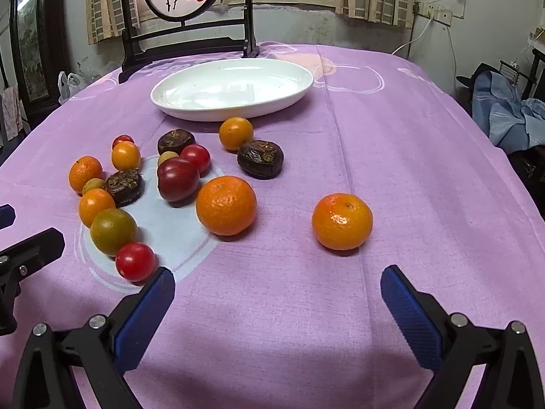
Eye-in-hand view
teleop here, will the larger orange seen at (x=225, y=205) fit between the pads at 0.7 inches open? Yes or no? no
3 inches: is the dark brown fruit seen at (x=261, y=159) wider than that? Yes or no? no
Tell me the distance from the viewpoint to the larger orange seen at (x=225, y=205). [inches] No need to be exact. 7
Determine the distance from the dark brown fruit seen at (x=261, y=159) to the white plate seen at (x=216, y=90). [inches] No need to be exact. 9
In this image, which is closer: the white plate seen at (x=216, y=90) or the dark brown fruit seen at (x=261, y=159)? dark brown fruit
